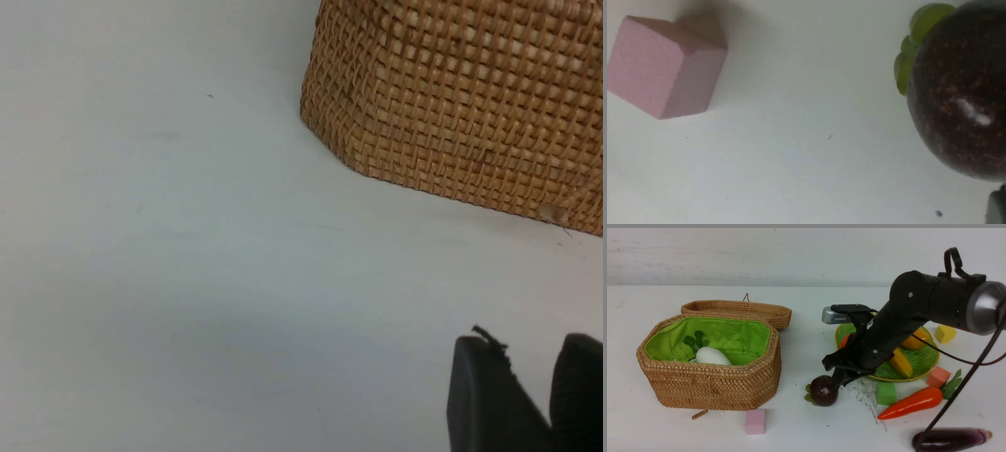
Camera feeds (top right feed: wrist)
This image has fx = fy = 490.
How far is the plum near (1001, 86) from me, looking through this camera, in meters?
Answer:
0.143 meters
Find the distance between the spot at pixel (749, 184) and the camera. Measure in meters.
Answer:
0.255 meters
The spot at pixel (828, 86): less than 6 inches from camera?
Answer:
nope
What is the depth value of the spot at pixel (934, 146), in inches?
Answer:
6.5 inches
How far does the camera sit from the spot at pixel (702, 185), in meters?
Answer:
0.266 meters
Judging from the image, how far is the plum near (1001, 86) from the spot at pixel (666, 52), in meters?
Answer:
0.146 meters
